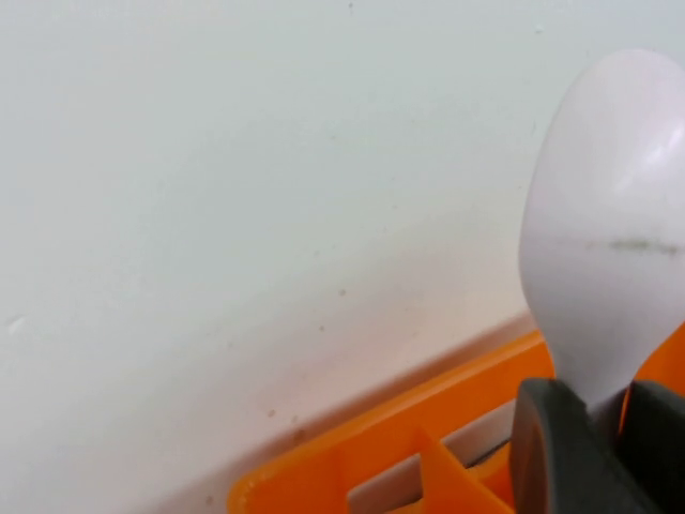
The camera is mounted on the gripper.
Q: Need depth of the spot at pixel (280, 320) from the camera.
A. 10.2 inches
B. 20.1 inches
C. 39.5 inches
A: A.
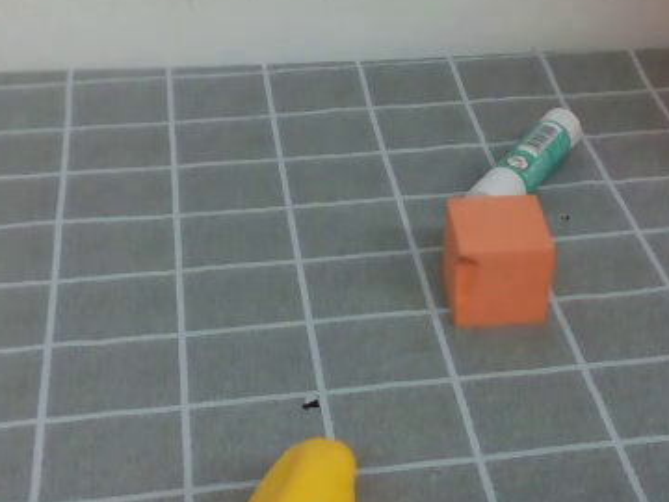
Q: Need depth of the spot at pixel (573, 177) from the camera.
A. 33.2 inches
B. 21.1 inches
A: B.
